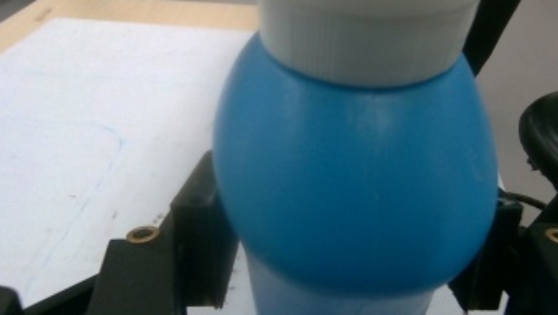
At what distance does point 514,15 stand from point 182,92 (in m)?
2.350

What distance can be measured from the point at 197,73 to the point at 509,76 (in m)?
1.684

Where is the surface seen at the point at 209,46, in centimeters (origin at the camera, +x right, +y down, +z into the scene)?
(-8.0, -12.7, 41.3)

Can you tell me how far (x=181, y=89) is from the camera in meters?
0.353

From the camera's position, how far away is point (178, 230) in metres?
0.075

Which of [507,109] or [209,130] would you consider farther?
[507,109]

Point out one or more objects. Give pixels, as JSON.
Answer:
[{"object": "bottle", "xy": [355, 178]}]

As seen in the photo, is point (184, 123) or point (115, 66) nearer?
point (184, 123)

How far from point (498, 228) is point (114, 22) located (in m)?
0.500

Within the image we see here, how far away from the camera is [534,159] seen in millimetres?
608

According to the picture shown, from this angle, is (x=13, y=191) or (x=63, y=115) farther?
(x=63, y=115)

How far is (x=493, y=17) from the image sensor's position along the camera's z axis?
3.694 feet

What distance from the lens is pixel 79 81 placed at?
36.6 centimetres

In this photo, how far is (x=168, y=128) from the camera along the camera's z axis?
31.1 centimetres

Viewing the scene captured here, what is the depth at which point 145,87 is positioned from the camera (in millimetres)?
355

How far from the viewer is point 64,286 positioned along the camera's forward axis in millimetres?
212

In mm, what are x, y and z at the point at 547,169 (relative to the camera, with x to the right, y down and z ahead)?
(454, 21, 580)

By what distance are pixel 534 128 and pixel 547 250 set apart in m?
0.683
